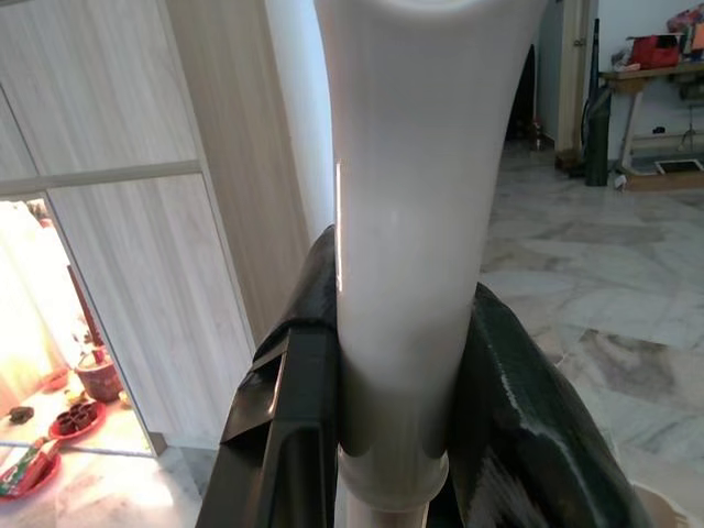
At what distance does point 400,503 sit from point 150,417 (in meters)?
1.283

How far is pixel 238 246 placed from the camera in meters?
0.932

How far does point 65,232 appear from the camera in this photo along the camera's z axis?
965 mm

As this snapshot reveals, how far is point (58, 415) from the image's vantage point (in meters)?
1.479

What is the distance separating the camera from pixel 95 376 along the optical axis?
145.9cm

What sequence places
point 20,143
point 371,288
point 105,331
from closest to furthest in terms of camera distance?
point 371,288
point 20,143
point 105,331

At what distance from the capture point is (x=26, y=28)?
0.780m

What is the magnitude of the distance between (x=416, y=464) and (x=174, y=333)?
104.6cm

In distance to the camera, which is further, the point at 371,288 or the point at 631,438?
the point at 631,438

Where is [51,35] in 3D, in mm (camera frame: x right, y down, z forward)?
(-529, -395, 775)

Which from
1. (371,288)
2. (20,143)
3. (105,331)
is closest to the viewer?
(371,288)

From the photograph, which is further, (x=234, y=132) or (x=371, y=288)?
(x=234, y=132)

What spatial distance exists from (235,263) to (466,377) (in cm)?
88.9

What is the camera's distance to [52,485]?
121.9 cm

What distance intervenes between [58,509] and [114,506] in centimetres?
15.2

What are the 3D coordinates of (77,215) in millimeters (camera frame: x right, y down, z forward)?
(-585, -103, 936)

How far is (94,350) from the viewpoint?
1.569 meters

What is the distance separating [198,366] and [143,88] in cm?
61.5

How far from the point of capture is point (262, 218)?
3.436ft

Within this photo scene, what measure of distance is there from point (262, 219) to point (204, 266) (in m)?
0.190

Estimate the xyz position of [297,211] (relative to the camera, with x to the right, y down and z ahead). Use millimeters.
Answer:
(-168, -147, 1270)

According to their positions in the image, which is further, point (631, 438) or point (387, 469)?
point (631, 438)

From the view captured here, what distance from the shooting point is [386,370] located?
0.067m
